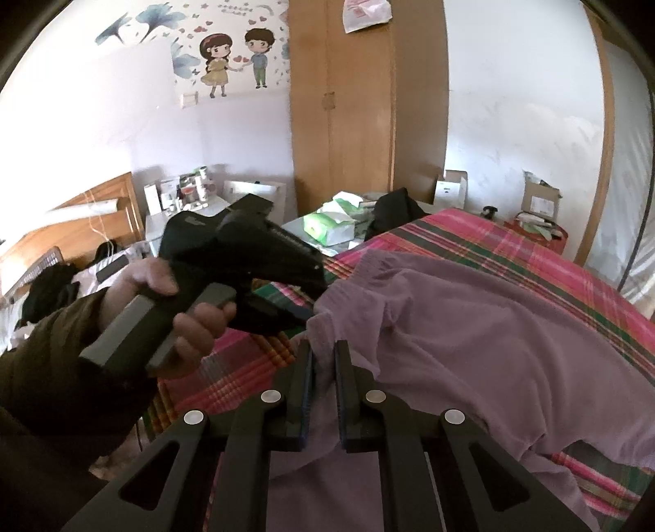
which of the mauve sweater near x=471, y=340 and the surface at x=239, y=149 does the camera see from farther away
A. the surface at x=239, y=149 B. the mauve sweater near x=471, y=340
A. the surface at x=239, y=149
which of the surface at x=232, y=143 and the plaid blanket near x=512, y=250 does the camera see from farther away
A. the plaid blanket near x=512, y=250 B. the surface at x=232, y=143
B. the surface at x=232, y=143
which of the surface at x=288, y=159 and the surface at x=446, y=138 does the camera see from farther away
A. the surface at x=288, y=159 B. the surface at x=446, y=138
A. the surface at x=288, y=159
which of the surface at x=214, y=296 and the surface at x=213, y=373 does the camera see from farther away
A. the surface at x=213, y=373 B. the surface at x=214, y=296
A. the surface at x=213, y=373
The surface at x=375, y=127 closer than 40 centimetres to the lens?
A. No B. Yes
A. No
Measure the straight-line distance from the surface at x=232, y=143 to the mauve sweater near x=471, y=340.
A. 105.4 centimetres B. 70.9 centimetres C. 156.7 centimetres
C. 156.7 centimetres
I want to know how far the plaid blanket near x=512, y=250 is from the surface at x=446, y=138.
A. 81.1 centimetres B. 175.4 centimetres C. 119.2 centimetres D. 55.1 centimetres
C. 119.2 centimetres
